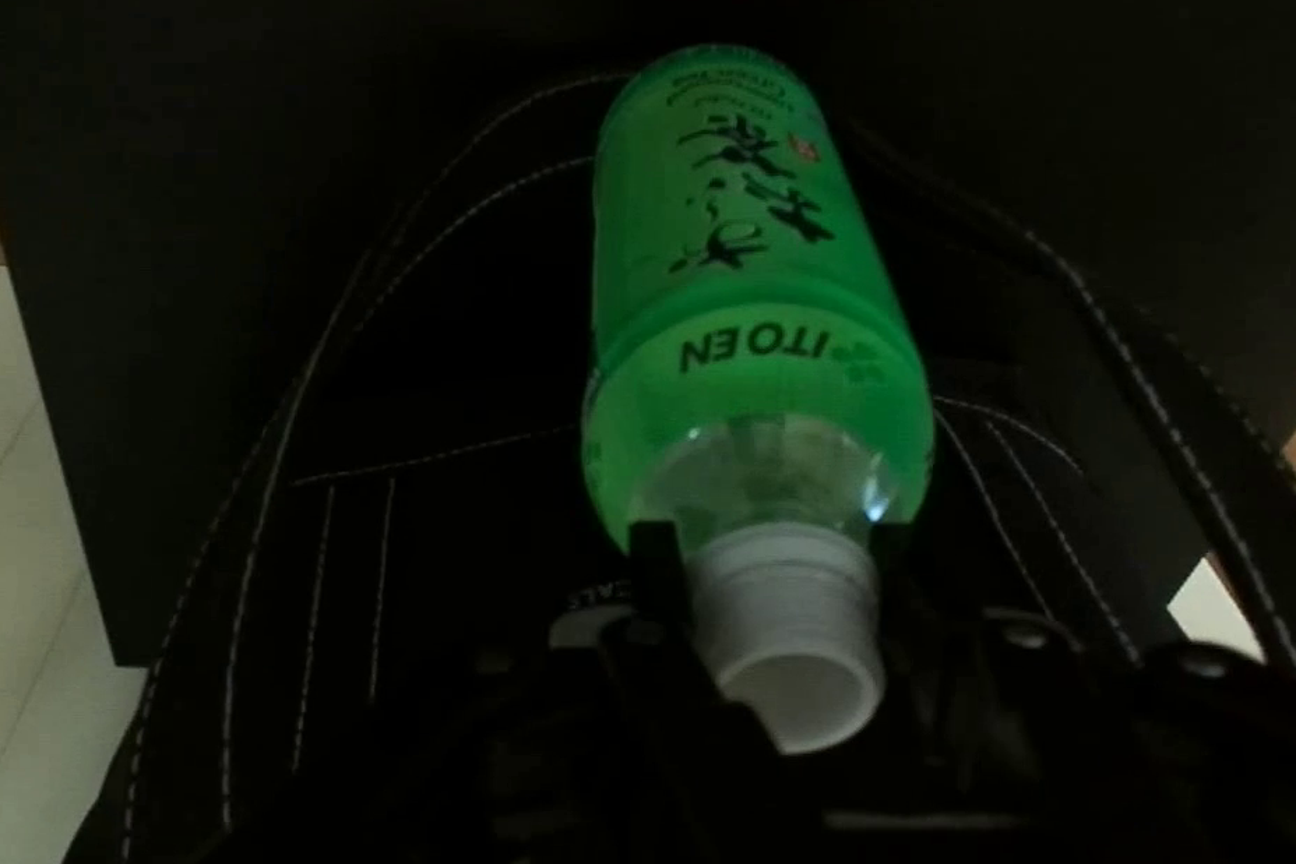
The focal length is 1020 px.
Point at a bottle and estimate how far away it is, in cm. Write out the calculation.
Pixel: (759, 422)
Opposite edges: (589, 392), (931, 407)
Apparent size = sqrt((931 - 589)^2 + (407 - 392)^2) = 342 px
Actual size ≈ 6.2 cm
Distance = focal length * actual size / apparent size = 1020 * 6.2 / 342 = 18.5 cm
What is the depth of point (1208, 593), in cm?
62.9
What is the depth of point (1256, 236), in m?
0.39
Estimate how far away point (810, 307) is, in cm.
17.5
